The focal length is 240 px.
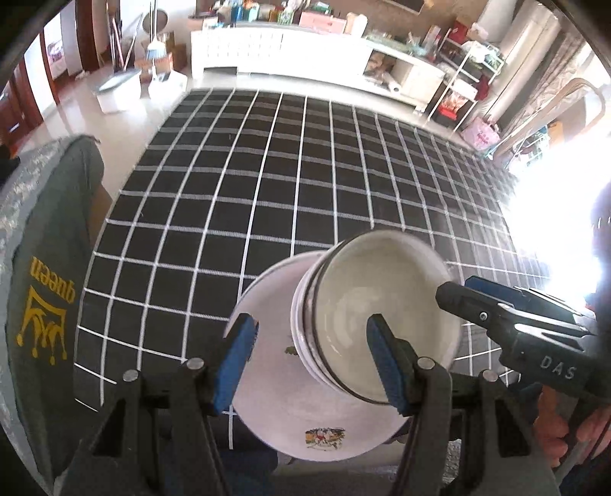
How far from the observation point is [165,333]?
0.180 m

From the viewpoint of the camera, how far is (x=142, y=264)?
0.201 m

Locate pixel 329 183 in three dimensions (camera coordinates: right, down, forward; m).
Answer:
(0.026, -0.094, 0.297)

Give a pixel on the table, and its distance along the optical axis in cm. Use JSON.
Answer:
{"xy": [267, 191], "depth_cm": 27.1}

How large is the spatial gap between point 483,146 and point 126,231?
7.326 feet

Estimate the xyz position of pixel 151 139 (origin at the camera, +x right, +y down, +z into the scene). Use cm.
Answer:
(-24.9, -18.2, 27.3)

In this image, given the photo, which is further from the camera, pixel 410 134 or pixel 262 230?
pixel 410 134

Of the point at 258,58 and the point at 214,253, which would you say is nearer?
the point at 214,253

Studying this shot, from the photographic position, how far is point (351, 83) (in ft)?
4.322

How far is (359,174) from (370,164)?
0.036m

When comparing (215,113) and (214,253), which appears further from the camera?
(215,113)

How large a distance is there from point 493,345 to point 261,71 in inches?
70.63

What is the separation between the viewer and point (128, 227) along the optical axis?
0.211 metres

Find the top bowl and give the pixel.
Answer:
(386, 317)

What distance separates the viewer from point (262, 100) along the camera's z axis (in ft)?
1.186

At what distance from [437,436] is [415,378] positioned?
2.8cm

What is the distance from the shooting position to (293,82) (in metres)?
1.257

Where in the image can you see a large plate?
[267, 382]

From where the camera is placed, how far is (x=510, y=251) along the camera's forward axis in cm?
35.0

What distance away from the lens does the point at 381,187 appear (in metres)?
0.318
